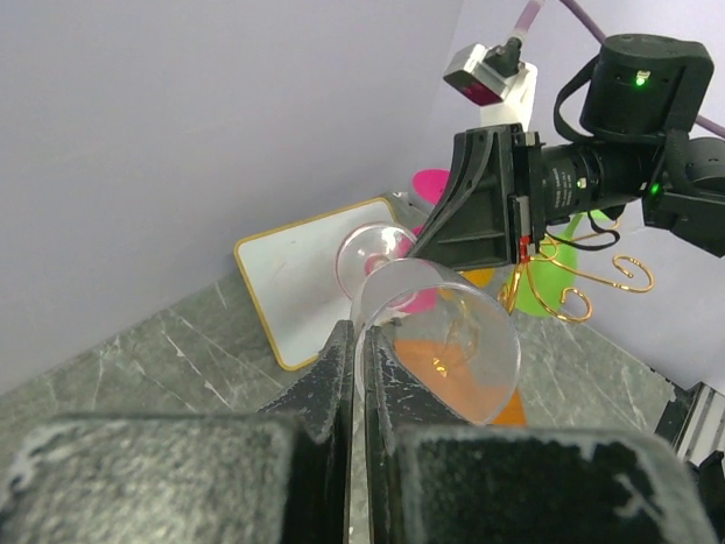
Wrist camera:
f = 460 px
<question>I want to know how far pixel (310, 304) is from pixel (625, 176). Answer in cm. Leave out the unit.</question>
<answer>48.0</answer>
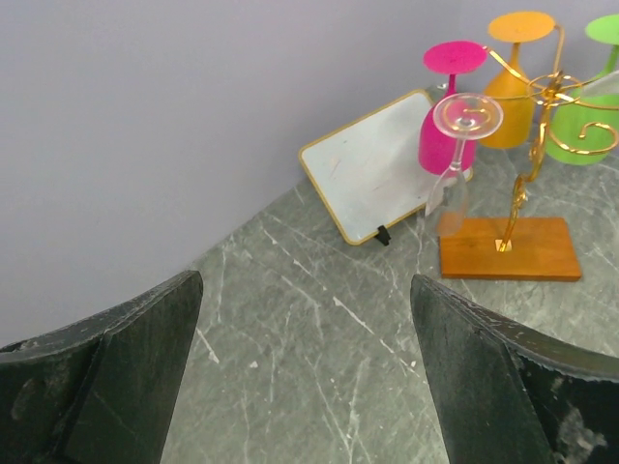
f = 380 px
<question>I want to know how far pixel (132, 388) is from pixel (204, 204). Answer in cm. Leave out the unit.</question>
<answer>66.1</answer>
